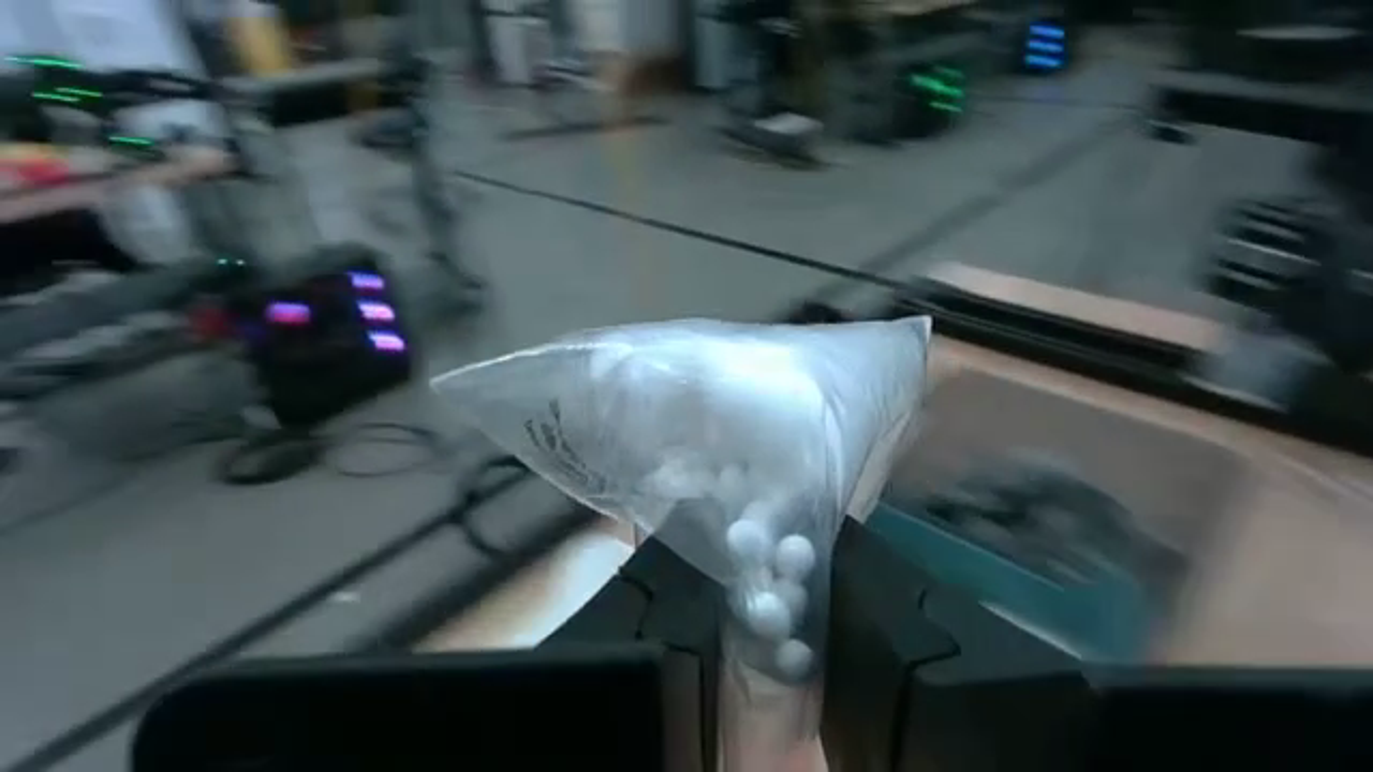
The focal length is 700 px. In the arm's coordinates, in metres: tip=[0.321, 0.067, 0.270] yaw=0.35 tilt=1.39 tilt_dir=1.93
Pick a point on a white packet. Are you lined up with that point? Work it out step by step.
White packet: pixel (709, 429)
Going straight down, the gripper lands at: (756, 514)
Error right in the image ≈ -0.007 m
Error up in the image ≈ -0.007 m, ignoring height (the point only appears above the landing spot because of the viewpoint)
Image right, in the arm's axes = (cos(yaw), sin(yaw)) = (cos(0.35), sin(0.35)) = (0.939, 0.343)
Image up, in the arm's axes = (-sin(yaw), cos(yaw)) = (-0.343, 0.939)
Move = error right × image right + error up × image up = -0.007 × (0.939, 0.343) + (-0.007) × (-0.343, 0.939) = (-0.004, -0.009) m
Target = tip + move = (0.321, 0.067) + (-0.004, -0.009) = (0.317, 0.058) m
Distance to move = √((-0.004)² + (-0.009)²) = 0.010 m
Lined up (within 0.02 m)? 0.010 < 0.02, so yes
